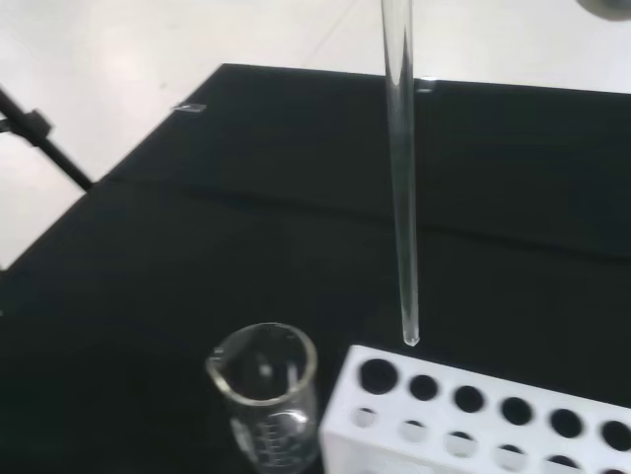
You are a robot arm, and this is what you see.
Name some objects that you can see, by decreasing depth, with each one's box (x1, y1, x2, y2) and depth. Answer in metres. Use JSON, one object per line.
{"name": "black tripod", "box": [0, 89, 93, 191], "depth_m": 0.715}
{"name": "clear glass beaker", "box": [206, 323, 318, 474], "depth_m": 0.444}

